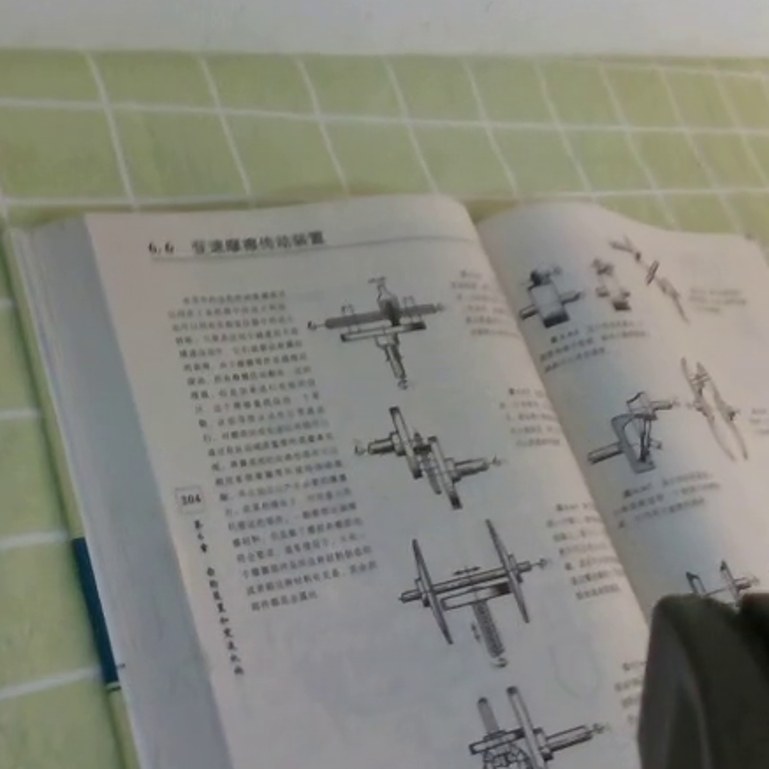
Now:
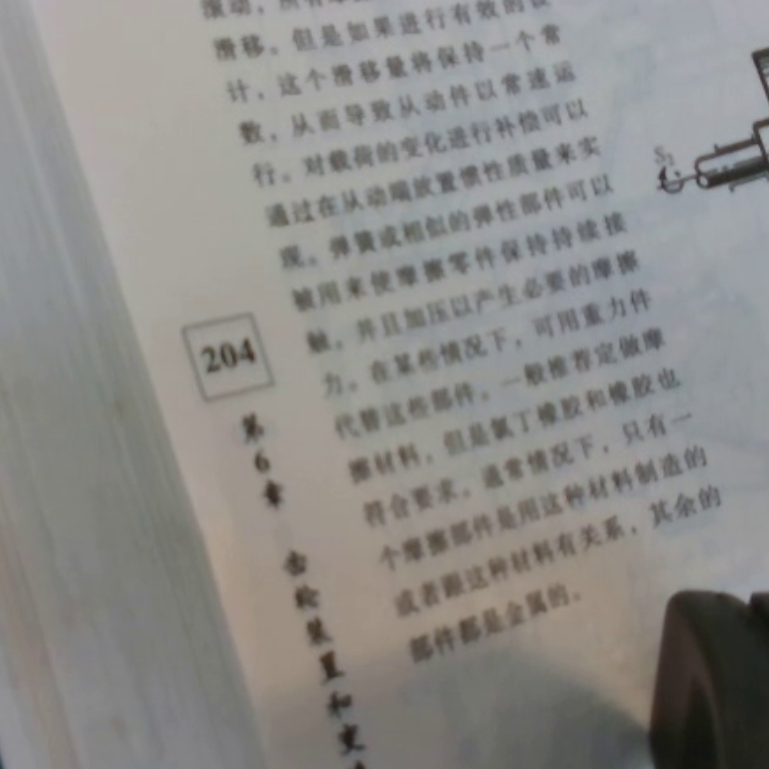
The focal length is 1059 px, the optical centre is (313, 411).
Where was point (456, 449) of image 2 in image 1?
[275, 538]
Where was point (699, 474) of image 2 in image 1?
[368, 555]
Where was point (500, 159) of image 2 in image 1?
[296, 437]
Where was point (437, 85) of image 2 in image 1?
[272, 410]
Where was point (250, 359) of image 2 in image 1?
[198, 501]
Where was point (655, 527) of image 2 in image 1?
[351, 574]
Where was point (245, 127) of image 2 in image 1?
[201, 421]
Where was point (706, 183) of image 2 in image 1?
[372, 452]
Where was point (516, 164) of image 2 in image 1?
[302, 440]
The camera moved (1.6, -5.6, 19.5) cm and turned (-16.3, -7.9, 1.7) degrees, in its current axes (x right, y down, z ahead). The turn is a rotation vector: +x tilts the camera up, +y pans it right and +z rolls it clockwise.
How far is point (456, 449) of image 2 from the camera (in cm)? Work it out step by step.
Match in image 1: (275, 538)
Lens distortion: small
Without the rotation = (275, 538) rotated by (16.3, 7.9, -1.7) degrees = (422, 233)
Parallax in y = 233 - 449 = -216 px
Pixels from centre = 233 - 411 = -178 px
Depth = (focal length · move down - pixels from centre · move ahead) / parallax = (1059 · (-5.6) - (-178) · 19.5) / (-216) = (-5930.4 - (-3471)) / (-216) = -2459.4 / (-216) = 11.4 cm
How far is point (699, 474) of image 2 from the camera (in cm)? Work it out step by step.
Match in image 1: (368, 555)
Lens distortion: small
Without the rotation = (368, 555) rotated by (16.3, 7.9, -1.7) degrees = (517, 247)
Parallax in y = 247 - 474 = -227 px
Pixels from centre = 247 - 411 = -164 px
Depth = (focal length · move down - pixels from centre · move ahead) / parallax = (1059 · (-5.6) - (-164) · 19.5) / (-227) = (-5930.4 - (-3198)) / (-227) = -2732.4 / (-227) = 12.0 cm
